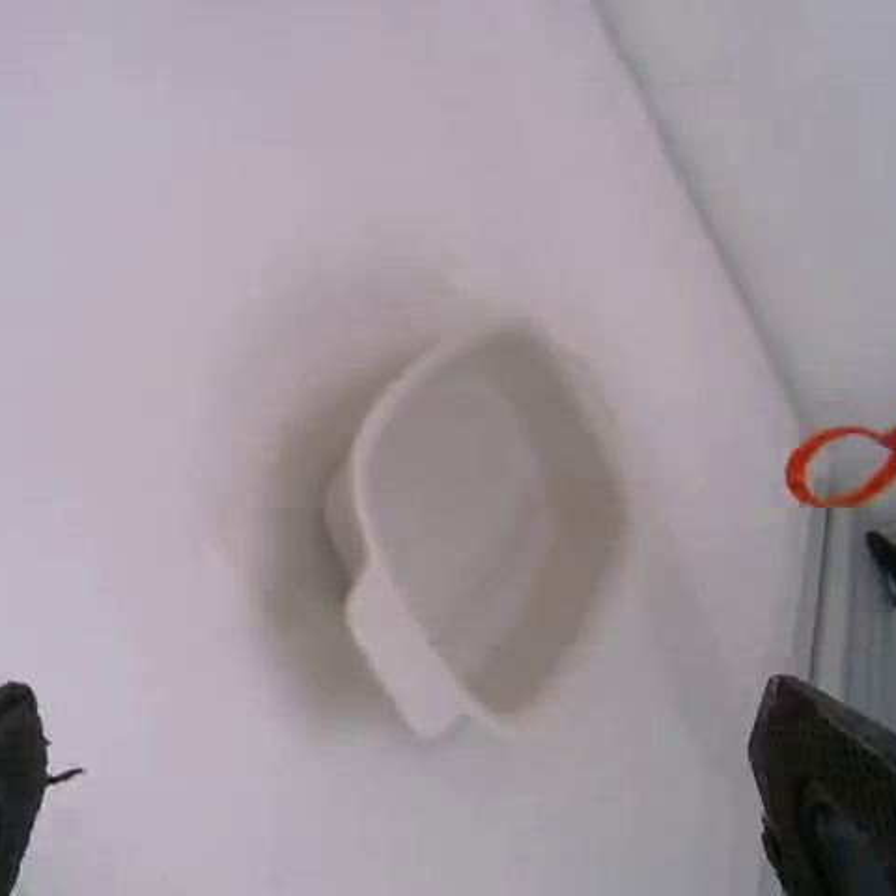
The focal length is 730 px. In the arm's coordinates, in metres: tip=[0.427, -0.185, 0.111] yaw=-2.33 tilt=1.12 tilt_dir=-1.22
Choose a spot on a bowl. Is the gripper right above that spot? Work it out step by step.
Bowl: at (484, 542)
Going straight down, the gripper lands at: (33, 776)
Offset right in the image ≈ 0.185 m
Offset up in the image ≈ 0.110 m
Image right, in the arm's axes = (cos(yaw), sin(yaw)) = (cos(-2.33), sin(-2.33)) = (-0.688, -0.725)
Image up, in the arm's axes = (-sin(yaw), cos(yaw)) = (0.725, -0.688)
Move = offset right · image right + offset up · image up = 0.185 · (-0.688, -0.725) + 0.110 · (0.725, -0.688) = (-0.048, -0.210) m
New position = tip + move = (0.427, -0.185) + (-0.048, -0.210) = (0.379, -0.395) m
Length of the move = √((-0.048)² + (-0.210)²) = 0.215 m
Lined up (within 0.02 m)? 0.215 ≥ 0.02, so no
